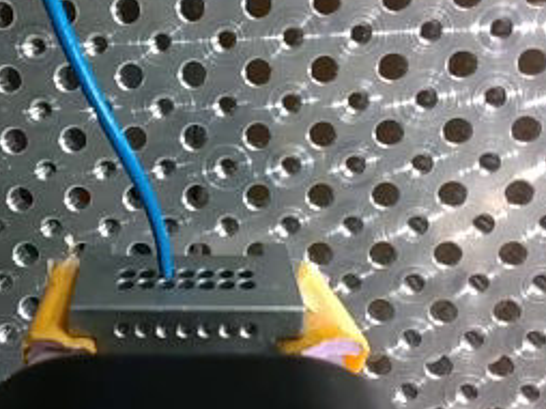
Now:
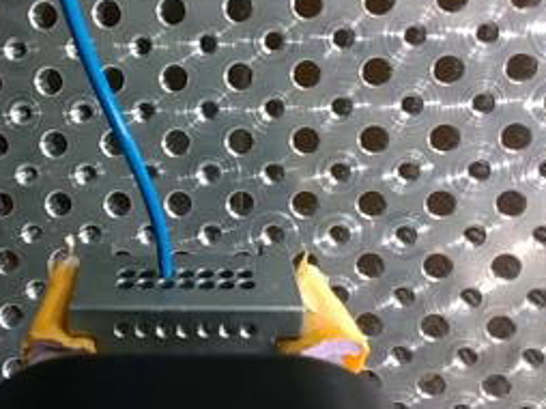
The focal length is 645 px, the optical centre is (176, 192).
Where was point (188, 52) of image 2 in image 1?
[143, 51]
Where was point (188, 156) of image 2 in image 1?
[146, 152]
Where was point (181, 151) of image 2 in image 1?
[139, 147]
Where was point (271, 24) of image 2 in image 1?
[223, 23]
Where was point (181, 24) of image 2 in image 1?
[136, 23]
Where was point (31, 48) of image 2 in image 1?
out of view
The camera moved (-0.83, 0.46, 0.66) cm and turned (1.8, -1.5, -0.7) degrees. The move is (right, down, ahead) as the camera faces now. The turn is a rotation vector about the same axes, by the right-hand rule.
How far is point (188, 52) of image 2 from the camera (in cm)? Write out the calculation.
Match in image 1: (143, 51)
Lens distortion: small
Corrected for the turn = (143, 51) rotated by (-1.8, 1.5, 0.7) degrees = (162, 72)
Shift in x = 162 − 188 = -26 px
Pixels from centre = 162 − 176 = -14 px
Depth = (focal length × move right − pixels from centre × move ahead) ÷ shift = (645 × (-0.83) − (-14) × 0.66) ÷ (-26) = (-535.35 − (-9.24)) ÷ (-26) = -526.11 ÷ (-26) = 20.2 cm
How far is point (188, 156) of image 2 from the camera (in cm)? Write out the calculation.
Match in image 1: (146, 152)
Lens distortion: small
Corrected for the turn = (146, 152) rotated by (-1.8, 1.5, 0.7) degrees = (163, 172)
Shift in x = 163 − 188 = -25 px
Pixels from centre = 163 − 176 = -13 px
Depth = (focal length × move right − pixels from centre × move ahead) ÷ shift = (645 × (-0.83) − (-13) × 0.66) ÷ (-25) = (-535.35 − (-8.58)) ÷ (-25) = -526.77 ÷ (-25) = 21.1 cm
